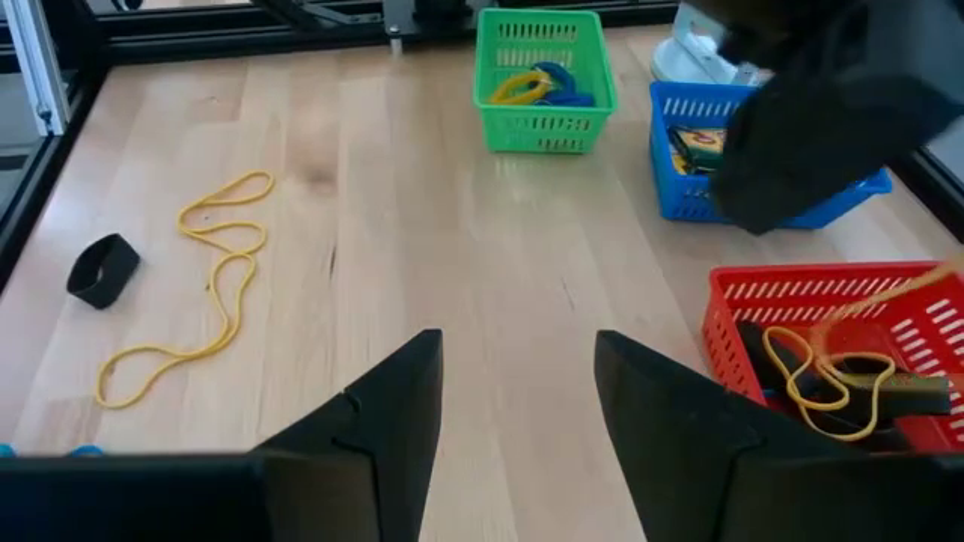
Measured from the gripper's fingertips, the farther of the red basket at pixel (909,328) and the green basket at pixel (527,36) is the green basket.
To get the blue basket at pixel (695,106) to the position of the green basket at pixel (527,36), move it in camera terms 0.13 m left, 0.09 m up and 0.07 m forward.
